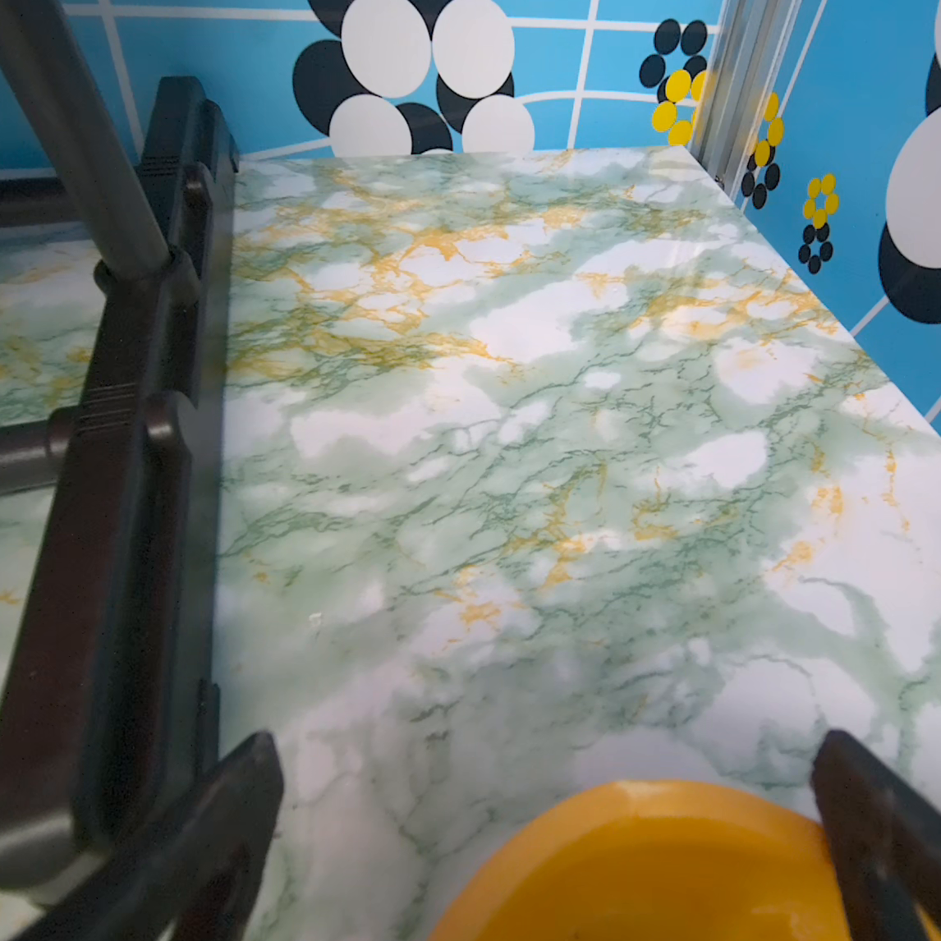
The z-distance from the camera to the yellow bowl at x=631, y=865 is 10 cm.
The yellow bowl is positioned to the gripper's right.
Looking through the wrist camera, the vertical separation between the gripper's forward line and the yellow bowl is 2 cm down.
